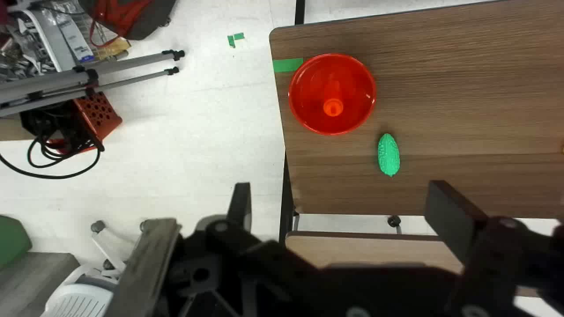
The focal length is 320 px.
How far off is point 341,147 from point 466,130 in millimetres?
251

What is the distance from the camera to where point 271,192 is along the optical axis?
1.80 meters

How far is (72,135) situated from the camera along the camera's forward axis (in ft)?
4.83

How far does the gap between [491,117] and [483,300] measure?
0.67 metres

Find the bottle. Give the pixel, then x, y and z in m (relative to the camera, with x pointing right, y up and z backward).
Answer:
(333, 99), at (0.090, 0.104, -0.569)

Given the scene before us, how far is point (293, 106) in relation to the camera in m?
0.62

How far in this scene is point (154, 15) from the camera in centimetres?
128.1

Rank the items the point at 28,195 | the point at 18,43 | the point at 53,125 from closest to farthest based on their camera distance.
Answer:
the point at 18,43 < the point at 53,125 < the point at 28,195

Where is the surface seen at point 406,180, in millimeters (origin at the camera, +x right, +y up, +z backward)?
(281, -50, -736)

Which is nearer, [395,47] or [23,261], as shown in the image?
[395,47]

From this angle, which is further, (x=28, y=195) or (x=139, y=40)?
(x=28, y=195)

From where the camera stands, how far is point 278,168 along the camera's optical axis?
1.71m

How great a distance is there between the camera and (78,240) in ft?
7.69

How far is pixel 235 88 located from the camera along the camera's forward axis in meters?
1.49

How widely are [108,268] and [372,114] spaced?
238.5 cm

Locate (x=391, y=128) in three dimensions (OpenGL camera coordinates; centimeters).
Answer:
(22.8, 6.4, -67.4)

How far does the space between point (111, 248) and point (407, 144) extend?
2288 mm

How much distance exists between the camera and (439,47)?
575 mm
